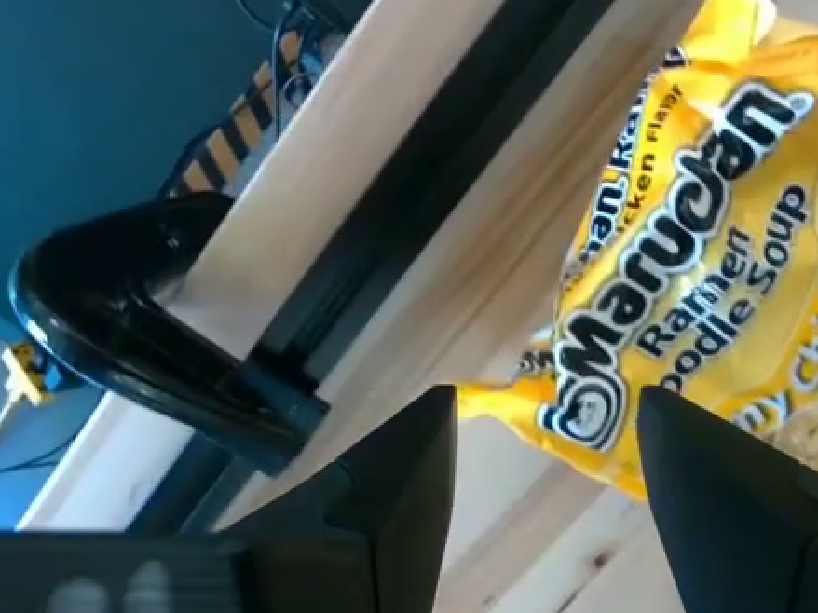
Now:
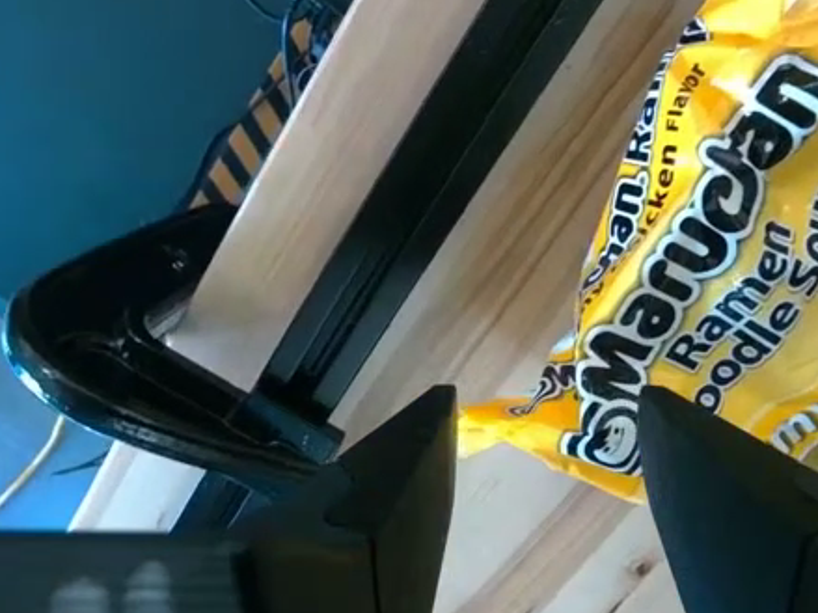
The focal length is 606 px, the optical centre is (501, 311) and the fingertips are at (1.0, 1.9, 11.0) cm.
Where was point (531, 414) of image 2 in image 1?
[512, 388]
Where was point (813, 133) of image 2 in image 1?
[772, 152]
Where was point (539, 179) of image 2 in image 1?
[524, 187]
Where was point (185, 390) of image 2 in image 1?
[181, 354]
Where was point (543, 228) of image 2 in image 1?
[526, 230]
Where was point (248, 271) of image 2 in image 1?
[247, 250]
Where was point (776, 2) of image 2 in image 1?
[746, 37]
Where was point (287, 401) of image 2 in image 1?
[278, 372]
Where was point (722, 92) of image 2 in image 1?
[696, 110]
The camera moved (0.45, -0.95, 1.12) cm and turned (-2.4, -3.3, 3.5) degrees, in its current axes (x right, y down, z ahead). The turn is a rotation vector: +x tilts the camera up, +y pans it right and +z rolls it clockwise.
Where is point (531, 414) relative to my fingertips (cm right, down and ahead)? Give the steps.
In image 1: (512, 388)
Lens distortion: small
Corrected for the turn = (512, 388) rotated by (2.4, 3.3, -3.5) degrees = (551, 361)
Shift in y = 361 − 414 = -53 px
Pixels from centre = 361 − 311 = 50 px
Depth = (focal length × move down − pixels from centre × move ahead) ÷ shift = (606 × (-0.95) − 50 × 1.12) ÷ (-53) = (-575.7 − 56) ÷ (-53) = -631.7 ÷ (-53) = 11.9 cm
Right of the camera = (x − centre x) × depth ÷ focal length = (531 − 501) × 11.9 ÷ 606 = 0.6 cm
Down from the camera = (y − centre y) × depth ÷ focal length = (414 − 311) × 11.9 ÷ 606 = 2.0 cm
From the fingertips = (right, down, depth) − fingertips = (0.6, 2.0, 11.9) − (1.0, 1.9, 11.0) = (-0.4, 0.1, 0.9) cm
Between the fingers? maybe
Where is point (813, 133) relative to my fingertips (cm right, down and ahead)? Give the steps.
In image 1: (772, 152)
Lens distortion: small
Corrected for the turn = (772, 152) rotated by (2.4, 3.3, -3.5) degrees = (807, 102)
Shift in y = 102 − 133 = -31 px
Pixels from centre = 102 − 311 = -209 px
Depth = (focal length × move down − pixels from centre × move ahead) ÷ shift = (606 × (-0.95) − (-209) × 1.12) ÷ (-31) = (-575.7 − (-234.08)) ÷ (-31) = -341.62 ÷ (-31) = 11.0 cm
Right of the camera = (x − centre x) × depth ÷ focal length = (813 − 501) × 11.0 ÷ 606 = 5.7 cm
Down from the camera = (y − centre y) × depth ÷ focal length = (133 − 311) × 11.0 ÷ 606 = -3.2 cm
From the fingertips = (right, down, depth) − fingertips = (5.7, -3.2, 11.0) − (1.0, 1.9, 11.0) = (4.7, -5.1, 0.0) cm
Between the fingers? no
